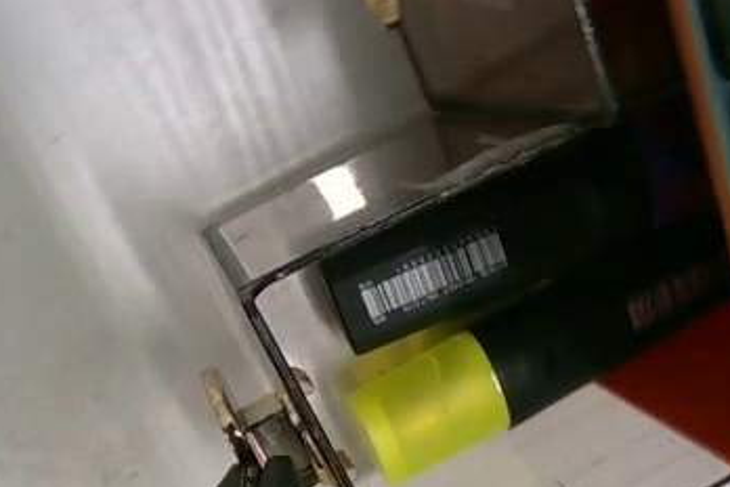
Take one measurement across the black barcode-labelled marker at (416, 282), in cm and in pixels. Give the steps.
Physical size ≈ 3.2 cm
Edge pixels: (366, 304), (503, 246)
Size in the image = sqrt((503 - 366)^2 + (304 - 246)^2) = 149 px
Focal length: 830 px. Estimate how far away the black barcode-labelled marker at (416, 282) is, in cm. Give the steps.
Distance = focal length * physical size / size in the image = 830 * 3.2 / 149 = 17.8 cm
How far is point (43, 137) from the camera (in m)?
0.167
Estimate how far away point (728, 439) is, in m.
0.166
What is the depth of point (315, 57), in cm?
17.6
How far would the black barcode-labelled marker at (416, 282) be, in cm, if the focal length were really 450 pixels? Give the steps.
Distance = focal length * physical size / size in the image = 450 * 3.2 / 149 = 9.7 cm
